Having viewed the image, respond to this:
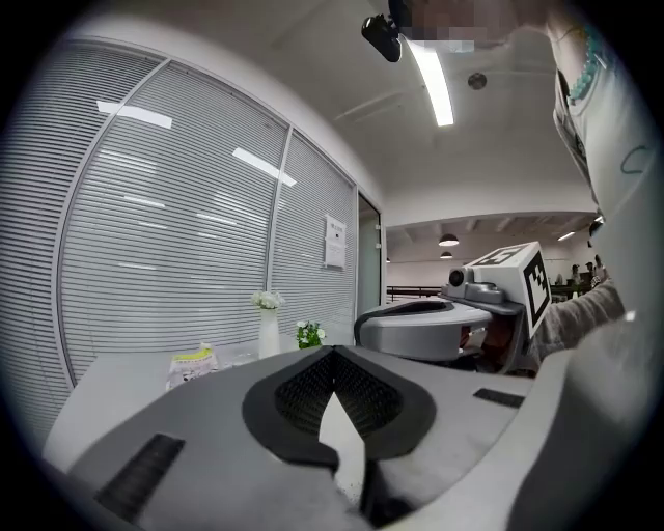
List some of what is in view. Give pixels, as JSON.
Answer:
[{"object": "booklet", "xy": [193, 363]}]

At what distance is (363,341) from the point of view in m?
0.105

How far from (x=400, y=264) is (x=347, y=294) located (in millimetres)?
3502

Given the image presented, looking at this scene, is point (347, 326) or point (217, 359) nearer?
point (217, 359)

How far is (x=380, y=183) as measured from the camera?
2.788 metres

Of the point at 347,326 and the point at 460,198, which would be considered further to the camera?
the point at 460,198

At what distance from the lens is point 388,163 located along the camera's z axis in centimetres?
285.8

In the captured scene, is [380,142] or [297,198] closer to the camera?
[297,198]

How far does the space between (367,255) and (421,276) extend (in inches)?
99.75

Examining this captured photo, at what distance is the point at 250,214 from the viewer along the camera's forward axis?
86.3 cm

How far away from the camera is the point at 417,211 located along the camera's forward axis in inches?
96.56

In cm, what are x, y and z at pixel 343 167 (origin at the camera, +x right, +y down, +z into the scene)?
(13.5, -123.5, 174.9)

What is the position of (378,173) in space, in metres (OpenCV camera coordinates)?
(0.892, -1.835, 2.751)

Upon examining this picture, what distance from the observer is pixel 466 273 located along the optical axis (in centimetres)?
12.7

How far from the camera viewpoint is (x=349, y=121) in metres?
1.813

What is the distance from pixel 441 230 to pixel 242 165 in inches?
179.34

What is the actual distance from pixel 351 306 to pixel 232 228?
1432 mm

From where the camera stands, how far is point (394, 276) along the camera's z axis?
463.2 cm
